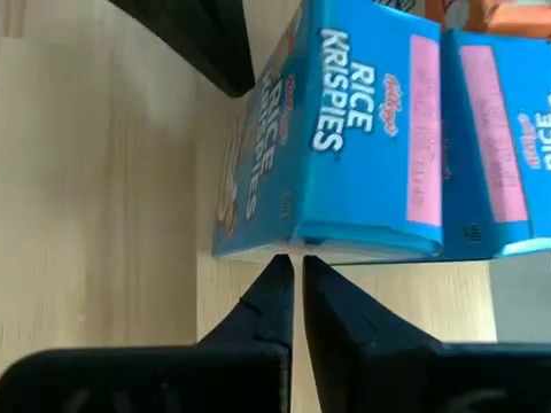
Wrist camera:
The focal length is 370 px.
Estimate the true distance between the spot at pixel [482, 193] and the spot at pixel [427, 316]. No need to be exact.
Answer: 15 centimetres
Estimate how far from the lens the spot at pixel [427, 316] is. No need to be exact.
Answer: 24 centimetres
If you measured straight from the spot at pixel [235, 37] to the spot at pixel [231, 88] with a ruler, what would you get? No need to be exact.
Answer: 2 centimetres
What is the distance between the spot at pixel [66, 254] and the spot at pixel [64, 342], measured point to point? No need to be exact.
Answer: 5 centimetres
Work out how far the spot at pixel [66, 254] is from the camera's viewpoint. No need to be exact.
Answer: 22 centimetres
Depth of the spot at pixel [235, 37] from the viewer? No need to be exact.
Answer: 13 centimetres
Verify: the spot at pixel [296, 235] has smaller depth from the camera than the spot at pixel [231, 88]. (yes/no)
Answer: yes
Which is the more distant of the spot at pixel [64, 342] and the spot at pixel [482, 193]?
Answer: the spot at pixel [64, 342]
